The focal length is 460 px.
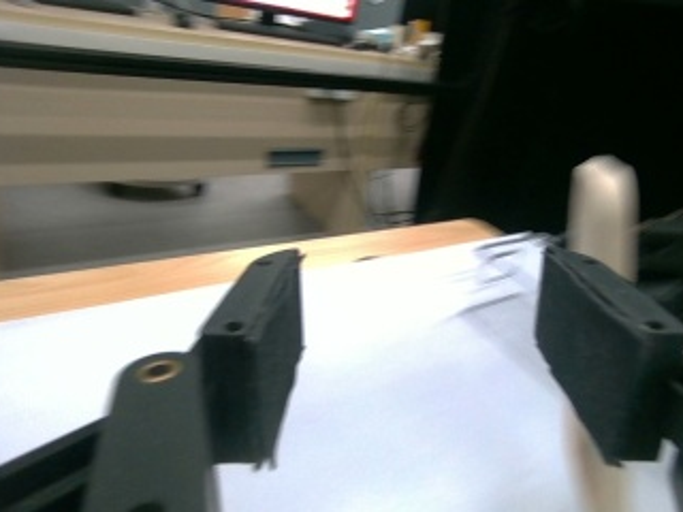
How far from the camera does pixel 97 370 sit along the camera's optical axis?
34.4 centimetres

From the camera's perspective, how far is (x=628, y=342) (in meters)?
0.07

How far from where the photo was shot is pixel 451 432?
328 millimetres

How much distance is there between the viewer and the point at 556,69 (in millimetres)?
1238

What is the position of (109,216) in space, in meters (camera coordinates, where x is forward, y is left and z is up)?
(1.892, 0.910, 0.156)

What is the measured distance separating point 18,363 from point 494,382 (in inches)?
14.06

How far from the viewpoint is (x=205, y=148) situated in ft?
4.80

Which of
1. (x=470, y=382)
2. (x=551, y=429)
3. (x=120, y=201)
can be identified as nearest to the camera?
(x=551, y=429)

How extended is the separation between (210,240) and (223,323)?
1.82m

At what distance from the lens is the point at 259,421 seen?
75 mm

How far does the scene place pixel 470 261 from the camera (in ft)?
1.88

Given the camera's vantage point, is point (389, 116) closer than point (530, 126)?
No

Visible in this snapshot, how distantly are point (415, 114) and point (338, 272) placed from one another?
4.572 feet

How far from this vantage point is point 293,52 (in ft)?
4.62

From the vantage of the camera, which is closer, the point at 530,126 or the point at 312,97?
the point at 530,126

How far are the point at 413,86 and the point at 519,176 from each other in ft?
1.41

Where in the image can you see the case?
(607, 208)

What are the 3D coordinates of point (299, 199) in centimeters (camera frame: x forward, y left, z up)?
(221.0, 19.2, 26.7)
